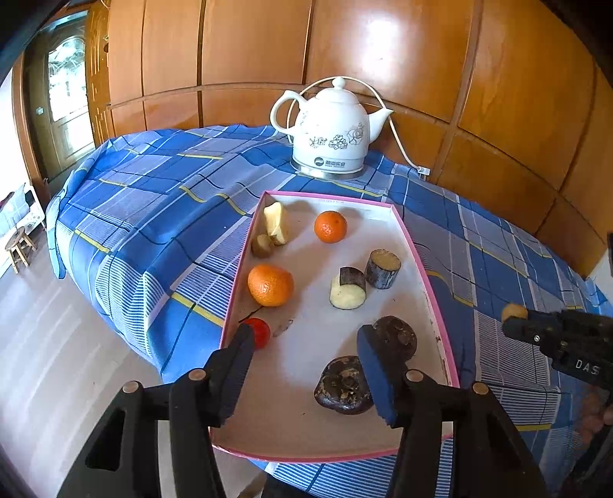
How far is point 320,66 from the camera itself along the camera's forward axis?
426mm

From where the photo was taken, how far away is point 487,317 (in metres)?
0.233

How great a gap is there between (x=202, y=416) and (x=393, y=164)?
61.3 cm

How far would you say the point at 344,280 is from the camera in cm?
20.5

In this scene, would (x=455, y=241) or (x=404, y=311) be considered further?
(x=455, y=241)

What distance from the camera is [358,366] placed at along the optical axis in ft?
0.506

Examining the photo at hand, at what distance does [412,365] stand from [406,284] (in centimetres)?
9.9

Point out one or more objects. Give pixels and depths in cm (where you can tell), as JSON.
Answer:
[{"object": "small brown fruit", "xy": [261, 245], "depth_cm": 24.4}, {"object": "cherry tomato", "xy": [259, 331]}, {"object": "small stool", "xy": [17, 247]}, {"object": "white ceramic electric kettle", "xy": [331, 130], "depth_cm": 35.3}, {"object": "pink-rimmed white tray", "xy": [425, 285], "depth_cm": 22.0}]

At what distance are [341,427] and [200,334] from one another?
14.4 cm

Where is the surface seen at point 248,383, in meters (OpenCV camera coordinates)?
(-0.044, 0.090, 0.164)

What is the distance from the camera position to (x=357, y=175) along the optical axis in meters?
0.435

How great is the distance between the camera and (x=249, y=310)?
0.684ft

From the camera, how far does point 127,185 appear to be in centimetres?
37.4

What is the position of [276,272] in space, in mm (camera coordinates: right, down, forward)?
(-24, 5, 199)

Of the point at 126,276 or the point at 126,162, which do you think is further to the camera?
the point at 126,162

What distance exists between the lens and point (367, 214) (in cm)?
32.6

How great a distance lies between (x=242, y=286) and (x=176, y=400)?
156 mm

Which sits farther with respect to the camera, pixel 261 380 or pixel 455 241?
pixel 455 241
